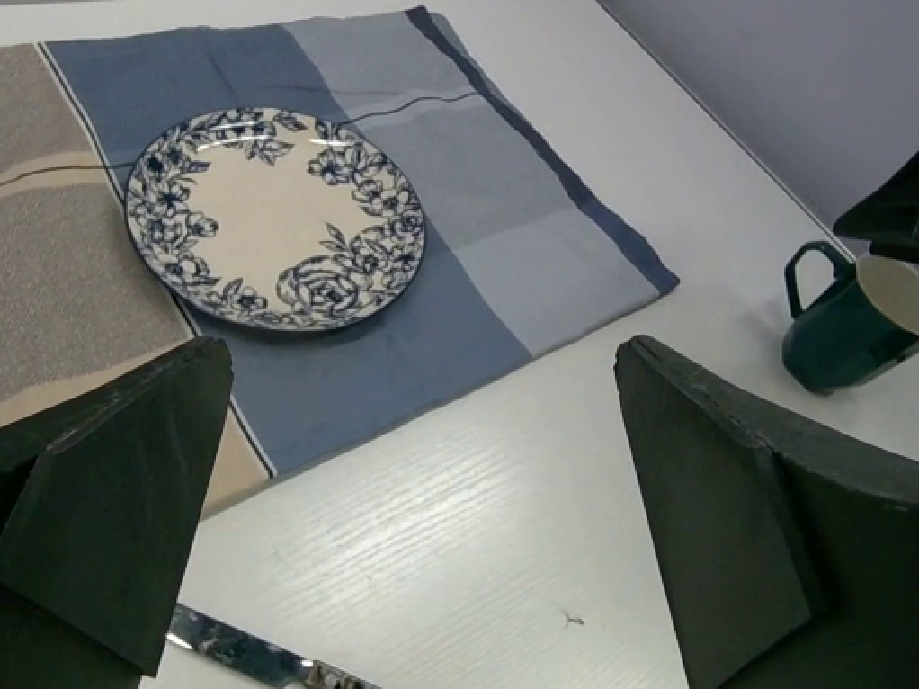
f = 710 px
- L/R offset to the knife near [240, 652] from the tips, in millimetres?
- 101 millimetres to the left.
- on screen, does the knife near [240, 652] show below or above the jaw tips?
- In the image, the knife near [240, 652] is below the jaw tips.
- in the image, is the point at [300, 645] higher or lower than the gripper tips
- The point at [300, 645] is lower in the image.
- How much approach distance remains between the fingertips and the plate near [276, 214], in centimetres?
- Roughly 28.2 centimetres.
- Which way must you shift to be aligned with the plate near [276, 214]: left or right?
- It's left for the plate near [276, 214].
